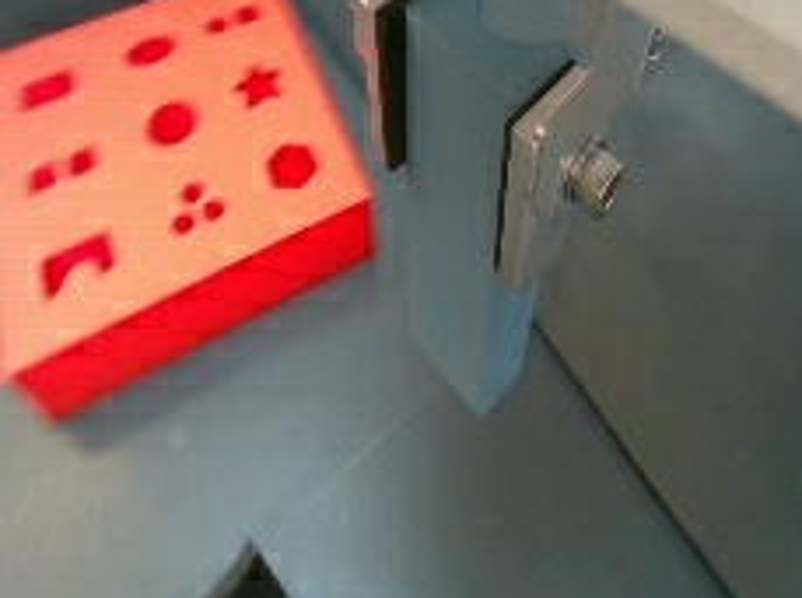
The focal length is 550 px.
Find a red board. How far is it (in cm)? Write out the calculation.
Location: (180, 169)
Endpoints: (78, 28), (213, 336)
Span in the image = √((213 − 78)² + (336 − 28)²) = 336 px
True span ≈ 23.2 cm
Distance from the camera = focal length × true span ÷ span in the image = 550 × 23.2 ÷ 336 = 38.0 cm
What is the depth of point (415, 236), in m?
0.168
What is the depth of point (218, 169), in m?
0.376
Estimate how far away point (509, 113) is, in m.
0.117
